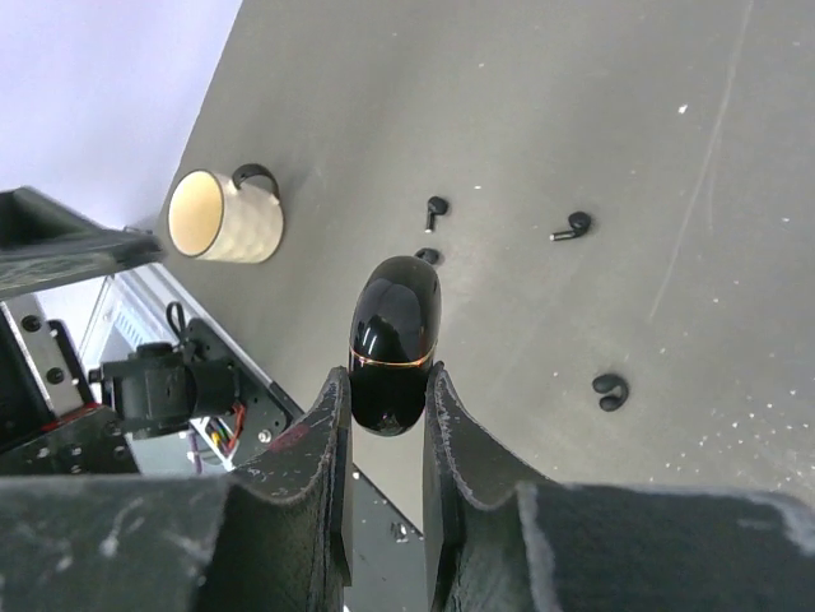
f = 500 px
The distance from the camera to the cream mug at (222, 217) comes out to 472 mm.
The breadth of the cream mug at (222, 217) is about 116 mm.
